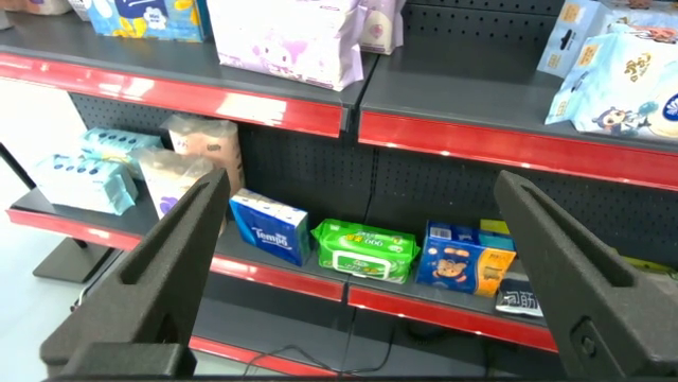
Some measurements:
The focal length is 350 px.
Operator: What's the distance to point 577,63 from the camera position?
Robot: 370 mm.
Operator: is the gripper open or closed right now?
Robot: The gripper is open, with its two fingers spread wide apart.
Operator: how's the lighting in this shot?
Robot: Bright, with some glare on the shelf edges
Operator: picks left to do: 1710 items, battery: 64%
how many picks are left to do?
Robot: There are 1710 items left to pick.
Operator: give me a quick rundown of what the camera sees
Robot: The view shows dark store-style shelves with red front edges, stocked with packaged goods such as tissues and wipes. Two black gripper fingers reach in from the left and right sides. A cable runs along the bottom of the shelving and there's a bright floor area at the left.
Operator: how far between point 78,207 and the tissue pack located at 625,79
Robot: 979 mm.
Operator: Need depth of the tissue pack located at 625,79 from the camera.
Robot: 347 mm.
